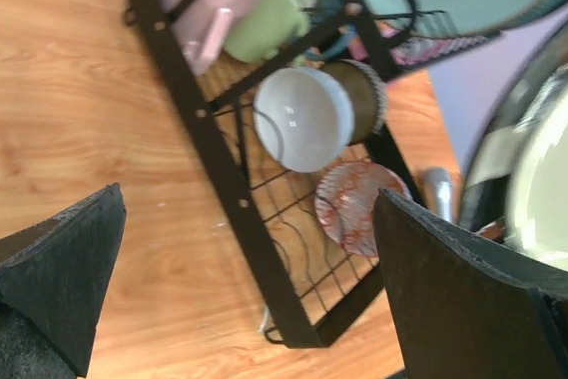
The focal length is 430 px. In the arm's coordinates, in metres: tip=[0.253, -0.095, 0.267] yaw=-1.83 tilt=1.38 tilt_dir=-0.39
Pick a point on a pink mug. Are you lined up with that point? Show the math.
Pink mug: at (222, 5)
Spot straight below the gripper: (54, 281)
Gap right in the image ≈ 0.072 m
Gap up in the image ≈ 0.240 m
Image right, in the arm's axes = (cos(yaw), sin(yaw)) = (cos(-1.83), sin(-1.83)) = (-0.256, -0.967)
Image up, in the arm's axes = (-sin(yaw), cos(yaw)) = (0.967, -0.256)
Move = gap right × image right + gap up × image up = 0.072 × (-0.256, -0.967) + 0.240 × (0.967, -0.256) = (0.214, -0.131) m
Goal = tip + move = (0.253, -0.095) + (0.214, -0.131) = (0.467, -0.226) m
Distance to move = √(0.214² + (-0.131)²) = 0.251 m
Lined up (within 0.02 m)? 0.251 ≥ 0.02, so no
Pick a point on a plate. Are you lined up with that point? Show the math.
Plate: at (566, 178)
Spot straight below the gripper: (54, 281)
Gap right in the image ≈ 0.142 m
Gap up in the image ≈ 0.024 m
Image right, in the arm's axes = (cos(yaw), sin(yaw)) = (cos(-1.83), sin(-1.83)) = (-0.256, -0.967)
Image up, in the arm's axes = (-sin(yaw), cos(yaw)) = (0.967, -0.256)
Move = gap right × image right + gap up × image up = 0.142 × (-0.256, -0.967) + 0.024 × (0.967, -0.256) = (-0.013, -0.143) m
Goal = tip + move = (0.253, -0.095) + (-0.013, -0.143) = (0.240, -0.238) m
Distance to move = √((-0.013)² + (-0.143)²) = 0.144 m
Lined up (within 0.02 m)? 0.144 ≥ 0.02, so no
